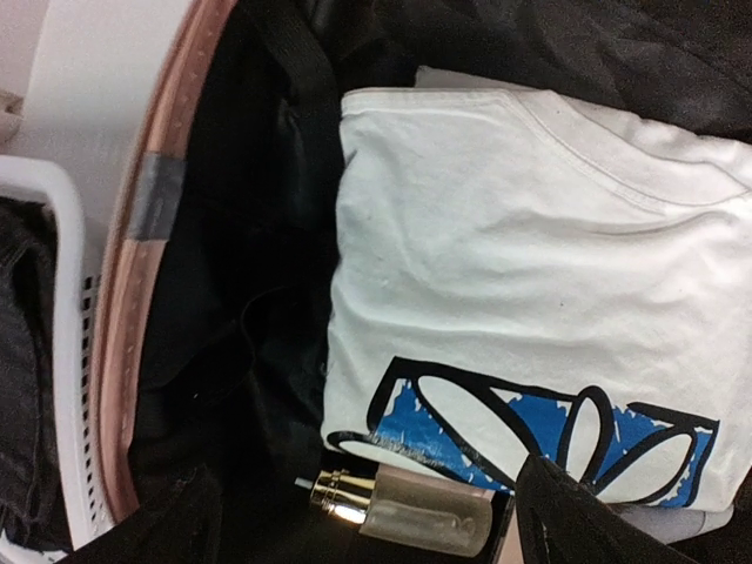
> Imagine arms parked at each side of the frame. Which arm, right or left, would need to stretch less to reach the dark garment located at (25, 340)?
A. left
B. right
A. left
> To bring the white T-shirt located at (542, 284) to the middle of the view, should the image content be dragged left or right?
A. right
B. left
B. left
